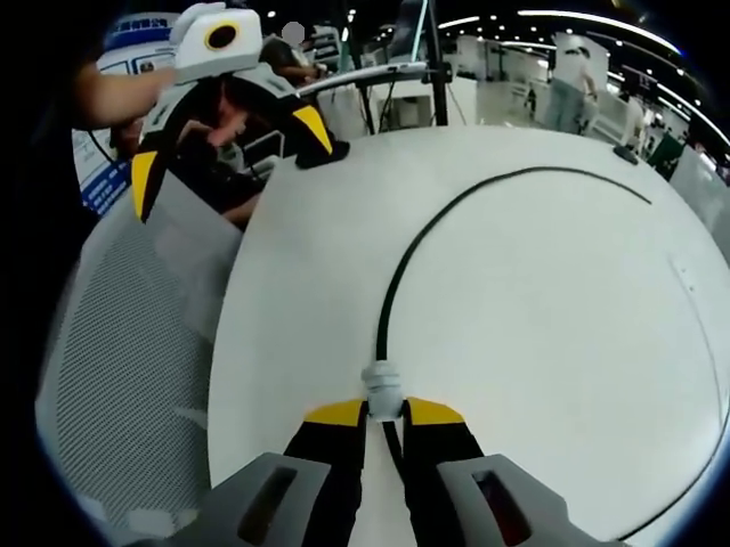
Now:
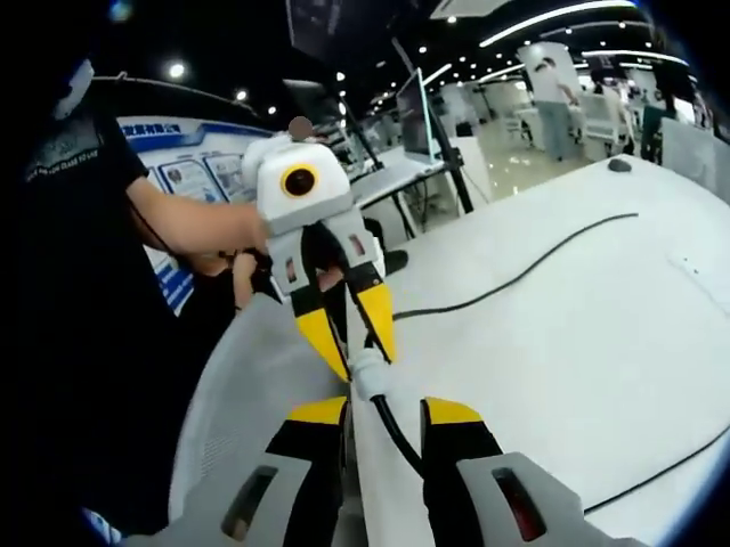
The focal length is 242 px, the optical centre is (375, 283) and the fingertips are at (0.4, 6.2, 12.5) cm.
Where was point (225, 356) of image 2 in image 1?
[100, 240]
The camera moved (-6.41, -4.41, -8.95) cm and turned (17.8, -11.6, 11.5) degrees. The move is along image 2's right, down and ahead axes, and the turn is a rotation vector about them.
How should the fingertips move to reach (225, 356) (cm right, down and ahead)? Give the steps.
Match in image 1: (100, 240)
Lens distortion: too large to triangulate
Estimated depth ≈ 27.2 cm
Right of the camera ≈ -20.4 cm
Down from the camera ≈ 9.9 cm
From the fingertips = (right, down, depth) − fingertips = (-20.4, 9.9, 27.2) − (0.4, 6.2, 12.5) = (-20.8, 3.7, 14.7) cm
Is that point where the fingertips would close? no
